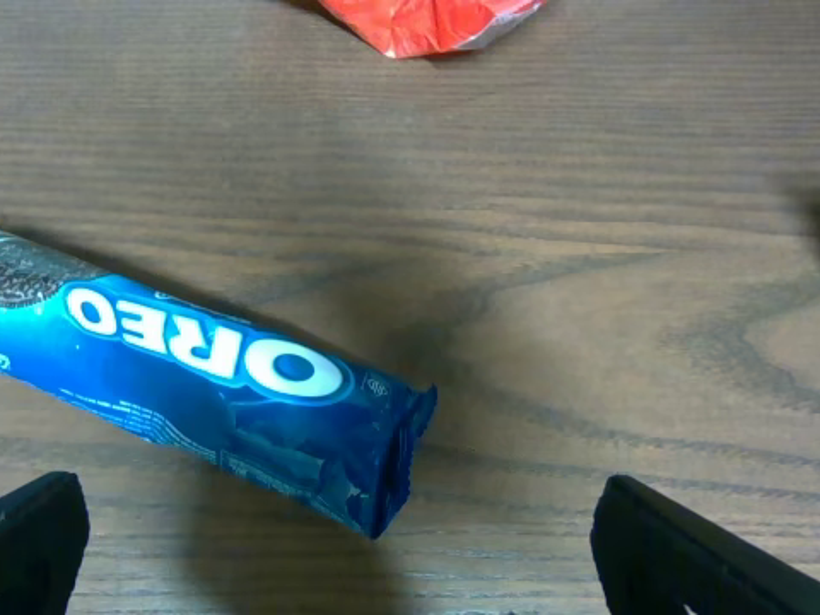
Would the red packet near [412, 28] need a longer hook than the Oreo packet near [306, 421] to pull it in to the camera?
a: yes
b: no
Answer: a: yes
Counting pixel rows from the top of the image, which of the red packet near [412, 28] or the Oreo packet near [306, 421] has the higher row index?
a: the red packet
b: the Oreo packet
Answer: b: the Oreo packet
